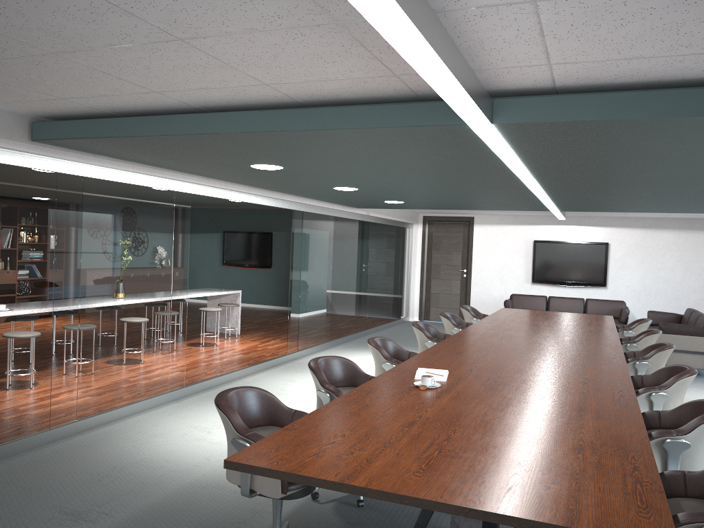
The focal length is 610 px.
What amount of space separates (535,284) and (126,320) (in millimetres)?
8532

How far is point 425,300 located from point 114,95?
9.77 meters

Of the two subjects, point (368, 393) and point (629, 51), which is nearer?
point (629, 51)

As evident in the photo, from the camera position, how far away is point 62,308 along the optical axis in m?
4.29

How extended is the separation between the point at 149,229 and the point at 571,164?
333 cm

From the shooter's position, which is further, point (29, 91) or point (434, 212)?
point (434, 212)

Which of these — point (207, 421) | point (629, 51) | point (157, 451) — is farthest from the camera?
point (207, 421)

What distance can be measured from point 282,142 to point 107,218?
1879 millimetres

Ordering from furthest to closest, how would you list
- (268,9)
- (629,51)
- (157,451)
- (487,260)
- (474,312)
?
(487,260) > (474,312) > (157,451) > (629,51) > (268,9)

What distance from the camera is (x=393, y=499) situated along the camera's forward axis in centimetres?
184

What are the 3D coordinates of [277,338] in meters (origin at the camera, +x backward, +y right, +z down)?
(-9.37, -1.15, 1.15)

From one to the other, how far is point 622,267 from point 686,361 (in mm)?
3565

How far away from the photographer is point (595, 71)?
2.46 metres

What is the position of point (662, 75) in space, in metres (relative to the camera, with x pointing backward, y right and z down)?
(-2.49, 1.27, -0.77)

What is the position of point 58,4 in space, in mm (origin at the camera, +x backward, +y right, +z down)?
(-1981, -955, -843)

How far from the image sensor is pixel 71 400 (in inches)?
173

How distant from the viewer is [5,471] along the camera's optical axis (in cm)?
370

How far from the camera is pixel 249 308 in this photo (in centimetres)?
1357

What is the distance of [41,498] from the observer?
11.0ft

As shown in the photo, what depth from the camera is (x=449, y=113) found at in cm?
286

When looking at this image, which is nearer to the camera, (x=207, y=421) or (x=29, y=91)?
(x=29, y=91)

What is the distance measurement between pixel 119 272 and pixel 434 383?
2798 mm

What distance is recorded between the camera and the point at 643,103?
8.39 feet
